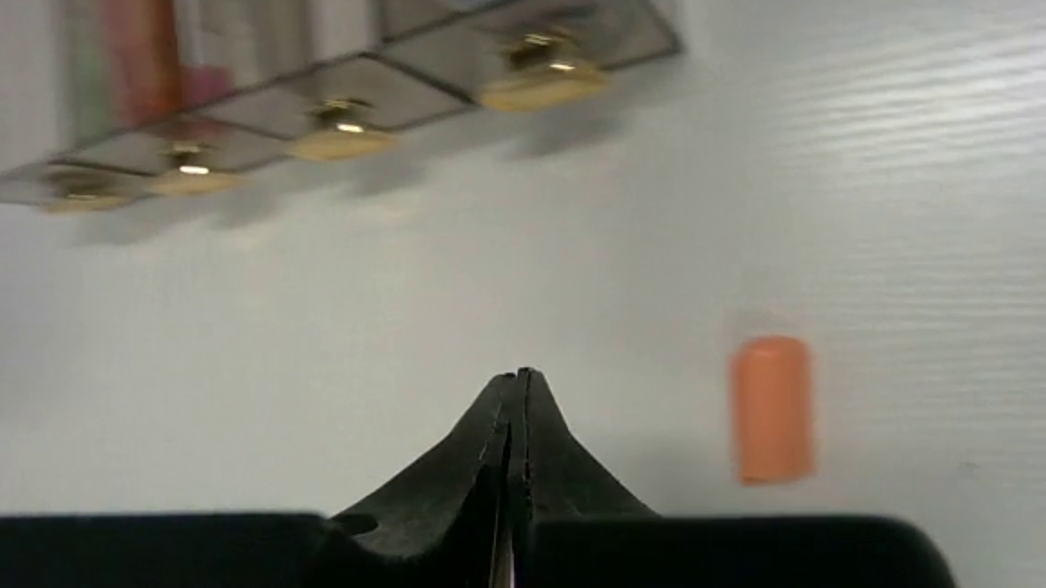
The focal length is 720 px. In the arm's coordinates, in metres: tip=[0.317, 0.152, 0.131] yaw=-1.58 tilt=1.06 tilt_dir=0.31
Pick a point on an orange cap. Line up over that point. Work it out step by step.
Orange cap: pixel (770, 373)
Spot straight below the gripper: (678, 382)
Offset right in the picture ≈ 0.033 m
Offset up in the picture ≈ 0.003 m
Picture right, in the arm's axes = (cos(yaw), sin(yaw)) = (cos(-1.58), sin(-1.58)) = (-0.009, -1.000)
Picture up, in the arm's axes = (-sin(yaw), cos(yaw)) = (1.000, -0.009)
Move = offset right × picture right + offset up × picture up = 0.033 × (-0.009, -1.000) + 0.003 × (1.000, -0.009) = (0.003, -0.033) m
Target = tip + move = (0.317, 0.152) + (0.003, -0.033) = (0.320, 0.119) m
Length of the move = √(0.003² + (-0.033)²) = 0.033 m
Lined up already (within 0.02 m)? 0.033 ≥ 0.02, so no
